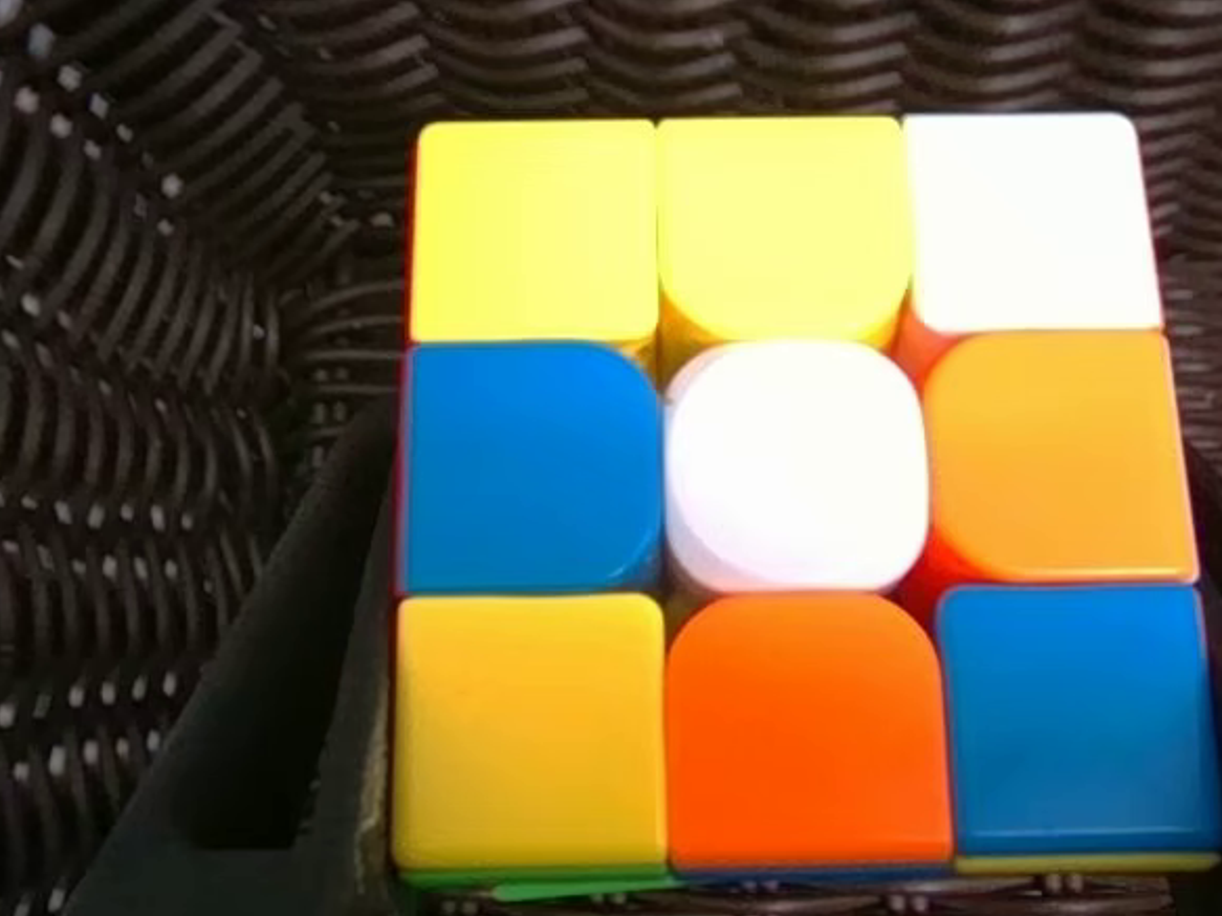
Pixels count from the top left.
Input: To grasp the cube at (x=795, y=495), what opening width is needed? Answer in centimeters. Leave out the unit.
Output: 2
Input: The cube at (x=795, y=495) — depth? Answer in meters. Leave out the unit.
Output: 0.10
